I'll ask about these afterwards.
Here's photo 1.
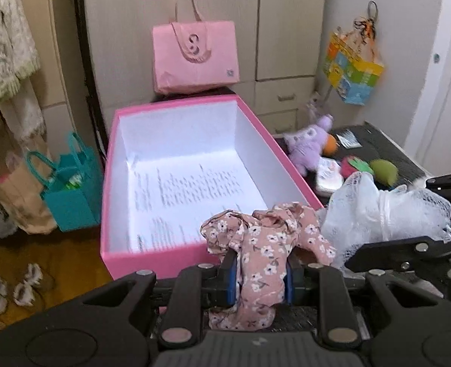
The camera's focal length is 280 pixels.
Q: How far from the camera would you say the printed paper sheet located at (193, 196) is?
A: 16.8 in
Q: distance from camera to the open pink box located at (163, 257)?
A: 8.9 in
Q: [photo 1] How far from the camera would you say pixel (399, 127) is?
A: 34.6 in
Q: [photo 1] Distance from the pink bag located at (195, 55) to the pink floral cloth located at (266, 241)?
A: 39.1 in
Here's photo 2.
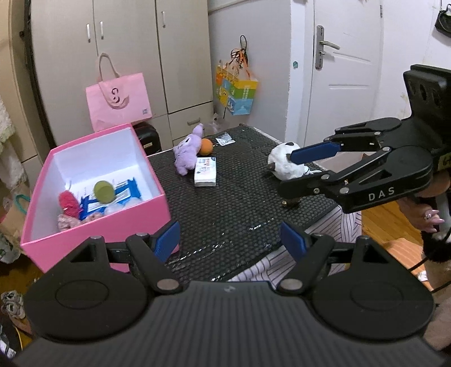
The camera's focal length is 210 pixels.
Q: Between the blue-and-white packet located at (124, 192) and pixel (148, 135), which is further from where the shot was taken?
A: pixel (148, 135)
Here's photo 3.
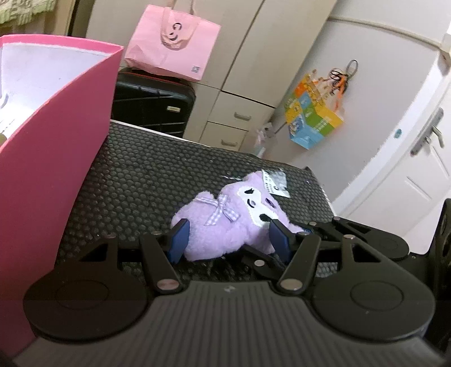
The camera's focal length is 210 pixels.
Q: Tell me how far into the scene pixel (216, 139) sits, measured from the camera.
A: 47.0 in
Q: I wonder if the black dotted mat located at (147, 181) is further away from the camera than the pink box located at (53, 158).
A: yes
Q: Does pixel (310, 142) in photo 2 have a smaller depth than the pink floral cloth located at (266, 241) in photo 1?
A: no
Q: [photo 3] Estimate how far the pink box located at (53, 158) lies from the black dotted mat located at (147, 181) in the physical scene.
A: 4.7 in
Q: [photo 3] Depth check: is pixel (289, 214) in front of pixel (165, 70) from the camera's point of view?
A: yes
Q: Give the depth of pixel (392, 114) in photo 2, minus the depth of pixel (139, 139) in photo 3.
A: 36.7 in
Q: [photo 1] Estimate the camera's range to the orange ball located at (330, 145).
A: 19.5 in
